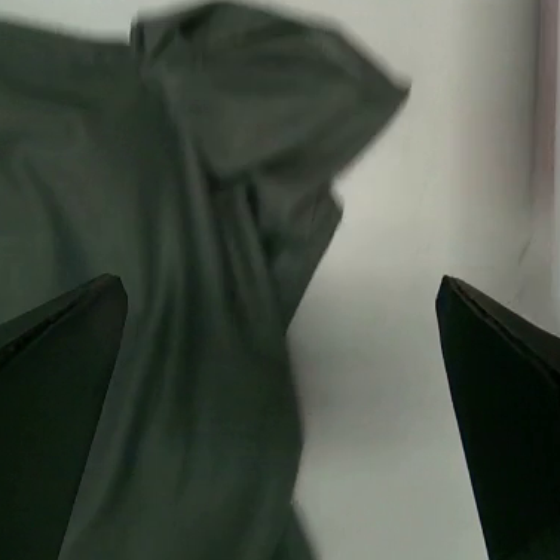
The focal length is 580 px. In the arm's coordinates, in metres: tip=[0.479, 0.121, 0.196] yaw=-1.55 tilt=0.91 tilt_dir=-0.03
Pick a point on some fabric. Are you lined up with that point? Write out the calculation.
Fabric: at (12, 162)
Where the gripper would land if lowered straight down: (270, 263)
Error right in the image ≈ -0.142 m
Error up in the image ≈ 0.055 m
Image right, in the arm's axes = (cos(yaw), sin(yaw)) = (cos(-1.55), sin(-1.55)) = (0.021, -1.000)
Image up, in the arm's axes = (-sin(yaw), cos(yaw)) = (1.000, 0.021)
Move = error right × image right + error up × image up = -0.142 × (0.021, -1.000) + 0.055 × (1.000, 0.021) = (0.052, 0.143) m
Goal = tip + move = (0.479, 0.121) + (0.052, 0.143) = (0.531, 0.264) m
Distance to move = √(0.052² + 0.143²) = 0.152 m
Lined up (within 0.02 m)? 0.152 ≥ 0.02, so no
